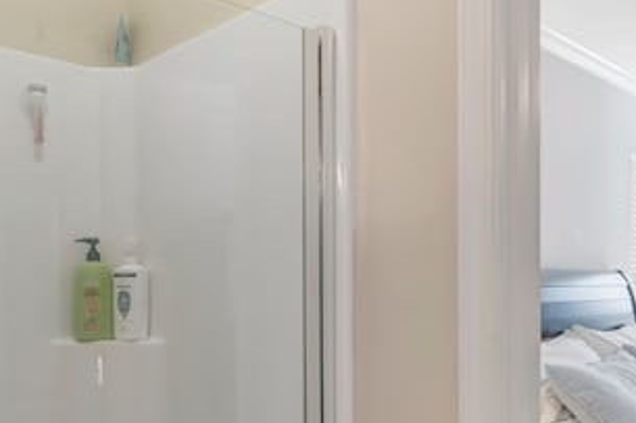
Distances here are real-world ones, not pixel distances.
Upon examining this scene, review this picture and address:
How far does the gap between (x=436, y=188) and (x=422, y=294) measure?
0.17 m

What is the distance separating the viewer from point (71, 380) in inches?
65.7

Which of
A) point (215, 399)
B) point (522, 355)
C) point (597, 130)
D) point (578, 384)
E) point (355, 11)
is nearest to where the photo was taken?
point (522, 355)

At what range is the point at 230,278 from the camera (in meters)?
1.43

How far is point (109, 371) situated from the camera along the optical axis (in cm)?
170

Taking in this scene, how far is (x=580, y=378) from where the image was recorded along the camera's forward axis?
2582 millimetres

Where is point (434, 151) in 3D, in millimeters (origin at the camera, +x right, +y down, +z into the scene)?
(184, -93, 1066)

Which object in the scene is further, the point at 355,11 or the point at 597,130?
the point at 597,130

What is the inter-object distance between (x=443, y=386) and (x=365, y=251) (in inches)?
10.8

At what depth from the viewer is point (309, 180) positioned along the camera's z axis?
1.24 metres

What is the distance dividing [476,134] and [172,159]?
87 centimetres

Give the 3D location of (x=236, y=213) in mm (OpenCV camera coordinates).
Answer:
(-174, 7, 1415)

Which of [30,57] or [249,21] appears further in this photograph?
[30,57]

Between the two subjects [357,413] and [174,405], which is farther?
[174,405]

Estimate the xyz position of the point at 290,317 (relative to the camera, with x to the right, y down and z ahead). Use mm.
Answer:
(-53, 208, 1268)

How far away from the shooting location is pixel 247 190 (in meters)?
1.39

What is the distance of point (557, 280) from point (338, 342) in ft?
7.92

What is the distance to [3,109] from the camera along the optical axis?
165cm

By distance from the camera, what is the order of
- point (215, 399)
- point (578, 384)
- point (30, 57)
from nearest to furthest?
point (215, 399) → point (30, 57) → point (578, 384)

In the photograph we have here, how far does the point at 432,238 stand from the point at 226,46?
2.23 feet

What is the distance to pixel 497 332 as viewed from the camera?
0.96m

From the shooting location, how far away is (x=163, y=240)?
165 cm

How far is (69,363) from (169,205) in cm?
50
